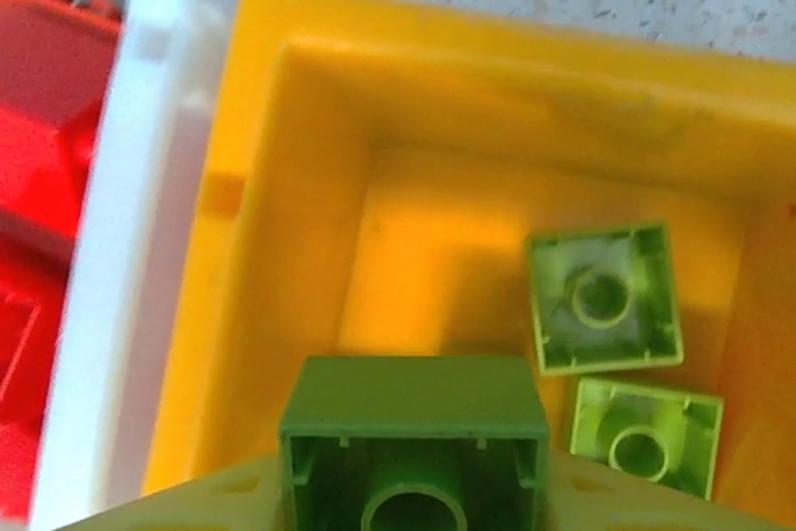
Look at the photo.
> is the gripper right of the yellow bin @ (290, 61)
Yes
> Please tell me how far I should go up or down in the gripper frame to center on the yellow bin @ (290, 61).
It's 54 millimeters up.
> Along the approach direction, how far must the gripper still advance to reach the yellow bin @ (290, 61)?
Still 34 millimeters.
